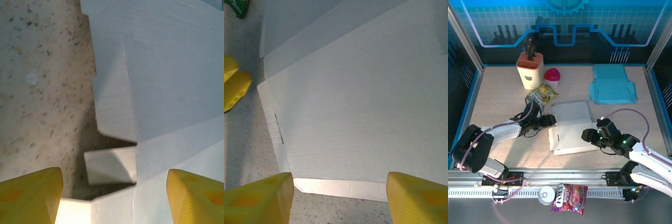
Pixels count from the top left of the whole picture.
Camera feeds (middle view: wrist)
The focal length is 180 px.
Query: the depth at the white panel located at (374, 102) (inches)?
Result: 7.0 in
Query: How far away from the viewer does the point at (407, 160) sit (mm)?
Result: 159 mm
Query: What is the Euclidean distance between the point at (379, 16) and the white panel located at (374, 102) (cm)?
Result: 8.0 cm
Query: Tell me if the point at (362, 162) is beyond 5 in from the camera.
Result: Yes
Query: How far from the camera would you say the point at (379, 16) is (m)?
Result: 0.169 m
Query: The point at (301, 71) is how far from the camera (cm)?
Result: 24.0 cm
